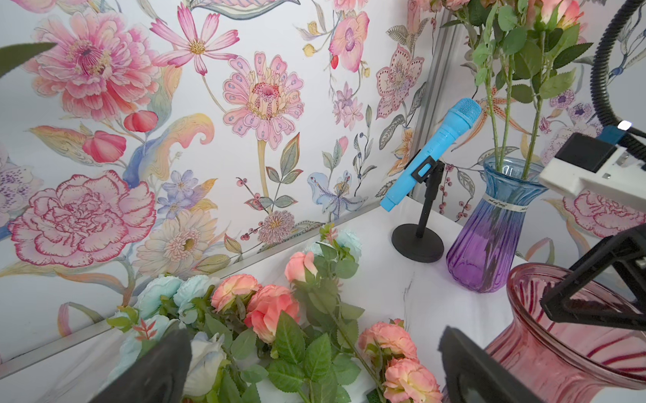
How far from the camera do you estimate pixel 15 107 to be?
10.34 inches

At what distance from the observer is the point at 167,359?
82mm

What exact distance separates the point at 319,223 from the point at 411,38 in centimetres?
45.4

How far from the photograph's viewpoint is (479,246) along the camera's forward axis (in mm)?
471

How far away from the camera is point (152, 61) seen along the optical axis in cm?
31.8

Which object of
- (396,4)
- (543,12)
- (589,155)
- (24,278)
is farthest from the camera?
(396,4)

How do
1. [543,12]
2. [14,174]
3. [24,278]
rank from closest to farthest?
[14,174] → [24,278] → [543,12]

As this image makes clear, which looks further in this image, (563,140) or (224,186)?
(563,140)

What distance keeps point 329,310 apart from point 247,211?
23.3cm

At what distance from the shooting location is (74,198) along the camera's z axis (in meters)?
0.33

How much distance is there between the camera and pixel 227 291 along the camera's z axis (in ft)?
1.23

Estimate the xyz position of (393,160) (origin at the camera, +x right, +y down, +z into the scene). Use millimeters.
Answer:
(199, -111, 742)

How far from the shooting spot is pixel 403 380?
0.30m

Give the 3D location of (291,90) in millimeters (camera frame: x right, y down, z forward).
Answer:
(-57, -184, 453)

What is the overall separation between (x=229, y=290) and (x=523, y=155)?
26.42 inches

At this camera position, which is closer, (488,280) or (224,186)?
(224,186)

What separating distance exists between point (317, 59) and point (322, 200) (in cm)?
28.4

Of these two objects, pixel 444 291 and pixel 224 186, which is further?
pixel 444 291

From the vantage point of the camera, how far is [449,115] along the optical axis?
463 millimetres

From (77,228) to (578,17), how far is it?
83.0 centimetres

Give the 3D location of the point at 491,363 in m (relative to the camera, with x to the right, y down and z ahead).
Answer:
(0.049, 0.044, 0.076)

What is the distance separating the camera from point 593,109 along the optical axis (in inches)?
19.51

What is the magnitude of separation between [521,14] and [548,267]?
0.39 metres
